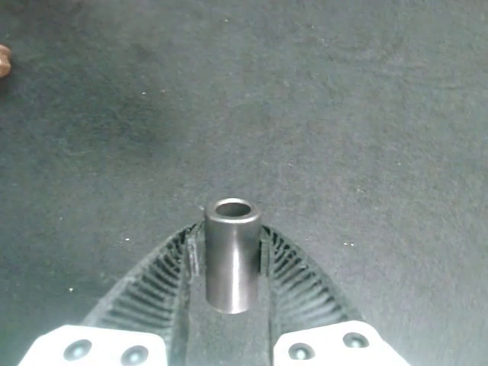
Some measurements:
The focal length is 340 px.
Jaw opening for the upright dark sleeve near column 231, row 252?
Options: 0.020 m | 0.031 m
0.020 m
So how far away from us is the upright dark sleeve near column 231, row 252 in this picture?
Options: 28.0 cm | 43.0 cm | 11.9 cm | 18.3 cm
11.9 cm
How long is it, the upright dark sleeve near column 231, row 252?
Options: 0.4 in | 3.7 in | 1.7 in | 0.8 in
1.7 in
